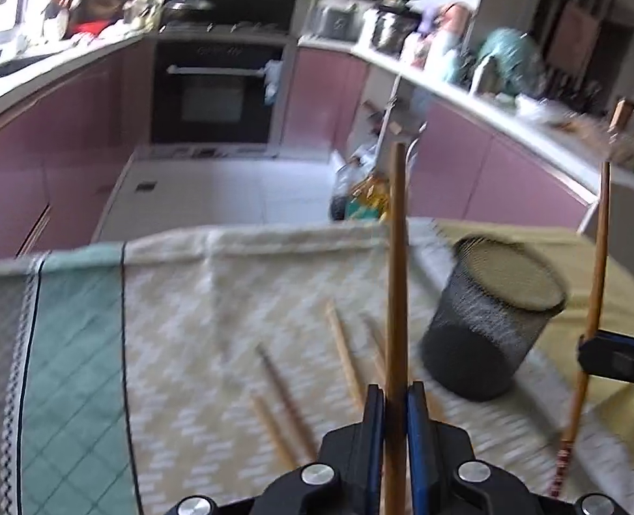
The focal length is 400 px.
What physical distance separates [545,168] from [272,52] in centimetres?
175.7

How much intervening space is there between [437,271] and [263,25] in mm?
2371

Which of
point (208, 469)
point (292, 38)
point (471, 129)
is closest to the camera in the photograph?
point (208, 469)

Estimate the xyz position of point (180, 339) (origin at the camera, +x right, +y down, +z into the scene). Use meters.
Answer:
(-0.100, 0.056, 0.275)

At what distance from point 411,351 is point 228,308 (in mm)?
148

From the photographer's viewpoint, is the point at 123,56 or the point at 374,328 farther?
the point at 123,56

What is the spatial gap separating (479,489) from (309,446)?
17.5cm

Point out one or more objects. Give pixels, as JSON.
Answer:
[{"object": "chopstick", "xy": [396, 275]}]

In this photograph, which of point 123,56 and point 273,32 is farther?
point 273,32

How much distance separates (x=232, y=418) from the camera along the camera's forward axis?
0.230 m

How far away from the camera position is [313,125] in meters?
2.401

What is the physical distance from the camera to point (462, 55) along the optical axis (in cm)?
140.8

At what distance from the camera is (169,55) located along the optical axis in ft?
6.318

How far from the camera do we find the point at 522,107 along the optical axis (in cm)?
105.0

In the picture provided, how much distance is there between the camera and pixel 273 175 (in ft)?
7.463

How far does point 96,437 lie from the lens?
19.9cm

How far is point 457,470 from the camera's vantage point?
7.1 cm

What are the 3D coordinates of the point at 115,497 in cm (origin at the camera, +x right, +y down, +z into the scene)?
(-11.8, 12.5, 17.2)
